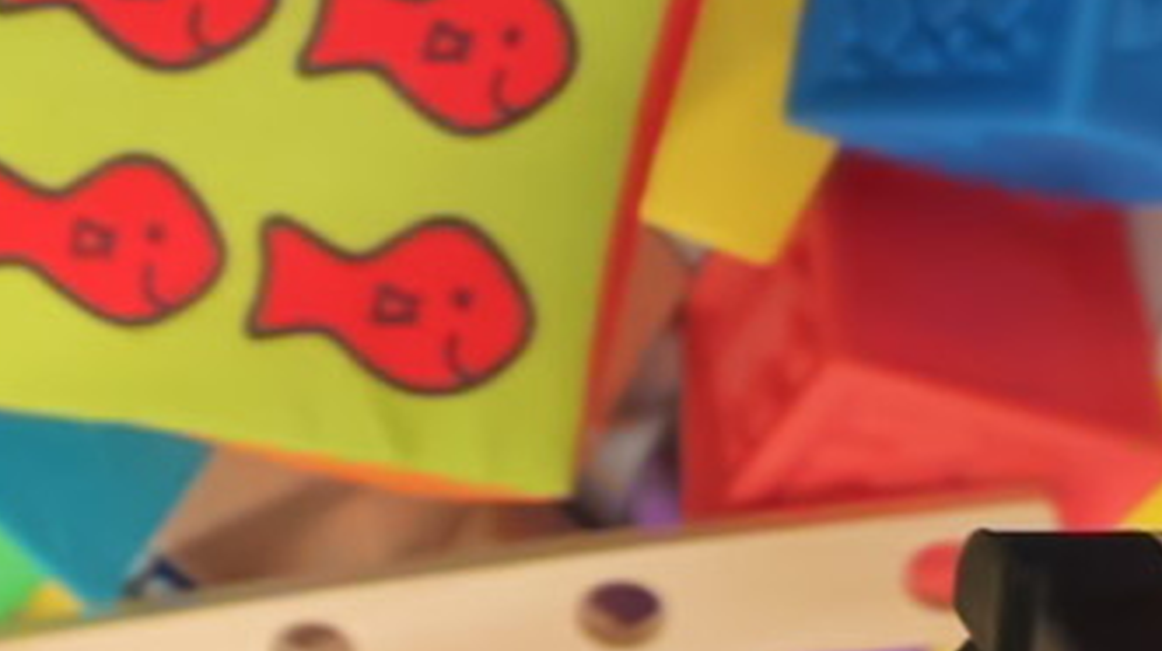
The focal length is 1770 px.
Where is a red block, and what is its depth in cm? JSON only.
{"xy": [943, 341], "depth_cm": 26.5}
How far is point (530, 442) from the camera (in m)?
0.199
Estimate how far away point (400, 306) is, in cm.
19.6
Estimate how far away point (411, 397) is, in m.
0.198
